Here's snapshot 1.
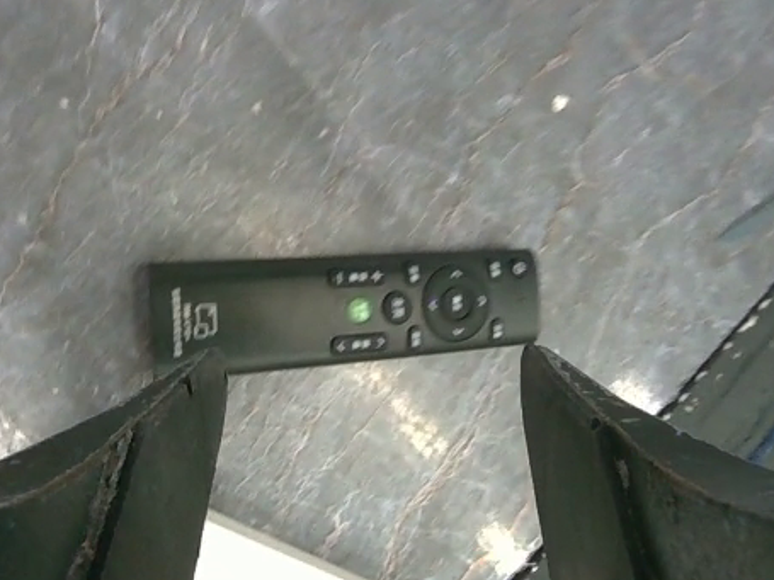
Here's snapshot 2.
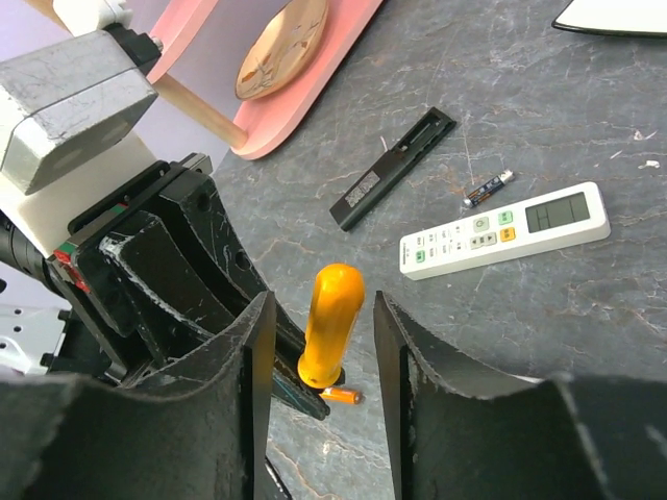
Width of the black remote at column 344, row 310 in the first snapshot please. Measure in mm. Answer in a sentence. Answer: Width-wise, the black remote at column 344, row 310 in the first snapshot comes in at 38 mm.
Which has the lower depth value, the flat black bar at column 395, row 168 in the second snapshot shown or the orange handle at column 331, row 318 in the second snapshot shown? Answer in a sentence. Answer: Of the flat black bar at column 395, row 168 in the second snapshot shown and the orange handle at column 331, row 318 in the second snapshot shown, the camera is closer to the orange handle.
